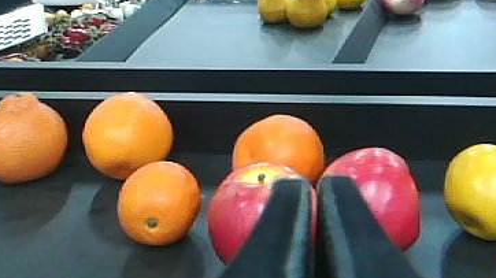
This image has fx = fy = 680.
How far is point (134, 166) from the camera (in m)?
0.722
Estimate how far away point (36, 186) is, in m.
0.749
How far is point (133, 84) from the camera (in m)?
0.904
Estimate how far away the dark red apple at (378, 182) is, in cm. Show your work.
Actual size ≈ 8.2 cm
Edge pixels: (347, 153), (419, 220)
Size in the image = √((419 − 347)² + (220 − 153)²) = 98 px
Depth = focal length × actual size ÷ size in the image = 680 × 8.2 ÷ 98 = 56.9 cm
